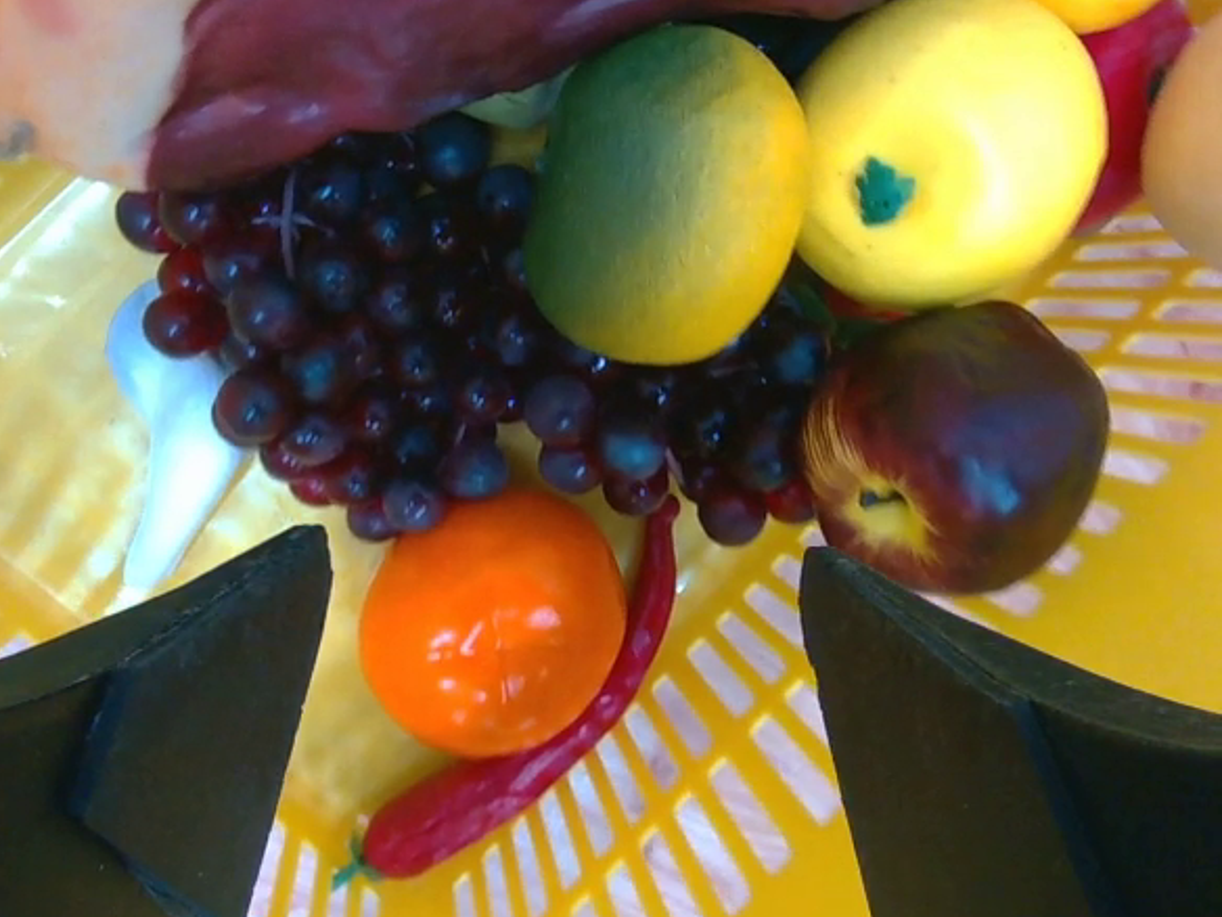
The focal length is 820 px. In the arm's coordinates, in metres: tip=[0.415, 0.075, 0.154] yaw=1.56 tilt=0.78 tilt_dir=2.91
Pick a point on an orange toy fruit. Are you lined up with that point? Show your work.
Orange toy fruit: pixel (494, 612)
Where the gripper would land if lowered vertically: (499, 481)
Gap right in the picture ≈ -0.003 m
Gap up in the picture ≈ -0.036 m
Picture right, in the arm's axes = (cos(yaw), sin(yaw)) = (cos(1.56), sin(1.56)) = (0.011, 1.000)
Picture up, in the arm's axes = (-sin(yaw), cos(yaw)) = (-1.000, 0.011)
Move = gap right · picture right + gap up · picture up = -0.003 · (0.011, 1.000) + (-0.036) · (-1.000, 0.011) = (0.036, -0.003) m
Goal = tip + move = (0.415, 0.075) + (0.036, -0.003) = (0.451, 0.072) m
Distance to move = √(0.036² + (-0.003)²) = 0.036 m
Lined up (within 0.02 m)? 0.036 ≥ 0.02, so no
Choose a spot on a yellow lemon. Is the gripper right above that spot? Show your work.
Yellow lemon: pixel (955, 109)
Where the gripper would land if lowered vertically: (499, 481)
Gap right in the picture ≈ 0.093 m
Gap up in the picture ≈ 0.093 m
Picture right, in the arm's axes = (cos(yaw), sin(yaw)) = (cos(1.56), sin(1.56)) = (0.011, 1.000)
Picture up, in the arm's axes = (-sin(yaw), cos(yaw)) = (-1.000, 0.011)
Move = gap right · picture right + gap up · picture up = 0.093 · (0.011, 1.000) + 0.093 · (-1.000, 0.011) = (-0.092, 0.094) m
Goal = tip + move = (0.415, 0.075) + (-0.092, 0.094) = (0.323, 0.169) m
Distance to move = √((-0.092)² + 0.094²) = 0.132 m
Lined up (within 0.02 m)? 0.132 ≥ 0.02, so no
